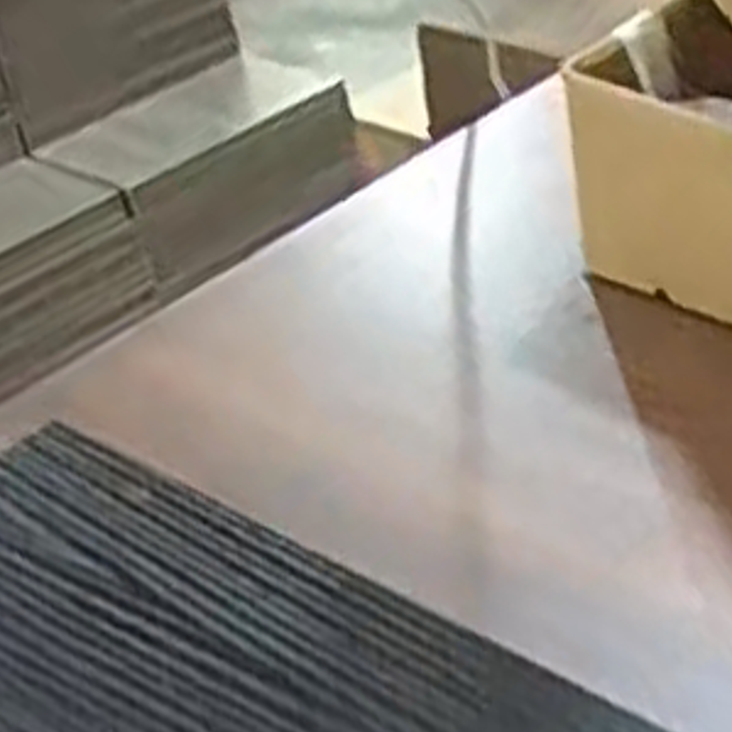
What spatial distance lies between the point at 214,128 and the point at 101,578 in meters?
1.258

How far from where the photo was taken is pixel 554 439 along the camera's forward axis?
74.8 cm

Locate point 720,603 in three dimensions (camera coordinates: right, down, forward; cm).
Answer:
(14.3, 9.6, 66.1)

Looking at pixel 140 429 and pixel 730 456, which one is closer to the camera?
pixel 730 456

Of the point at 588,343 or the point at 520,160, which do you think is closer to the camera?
the point at 588,343

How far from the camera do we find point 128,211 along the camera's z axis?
156.2 cm

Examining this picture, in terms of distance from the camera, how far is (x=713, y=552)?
2.223 feet

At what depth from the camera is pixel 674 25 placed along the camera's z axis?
854 millimetres

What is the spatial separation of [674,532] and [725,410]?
11.7 cm

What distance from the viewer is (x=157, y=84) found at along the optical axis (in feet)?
5.802

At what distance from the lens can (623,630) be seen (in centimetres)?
67.4

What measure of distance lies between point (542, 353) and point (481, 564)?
0.428 ft

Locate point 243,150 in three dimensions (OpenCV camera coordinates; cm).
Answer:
(-12.0, -21.3, 163.5)

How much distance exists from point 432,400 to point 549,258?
0.101 metres

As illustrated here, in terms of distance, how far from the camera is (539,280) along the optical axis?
2.852 ft

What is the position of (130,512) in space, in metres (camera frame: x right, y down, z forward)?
(-0.085, 0.053, 0.619)

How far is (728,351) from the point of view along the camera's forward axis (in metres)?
0.810

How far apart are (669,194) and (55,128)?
1.038 m

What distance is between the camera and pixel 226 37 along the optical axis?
5.804 ft

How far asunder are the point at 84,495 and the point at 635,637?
22.6 centimetres
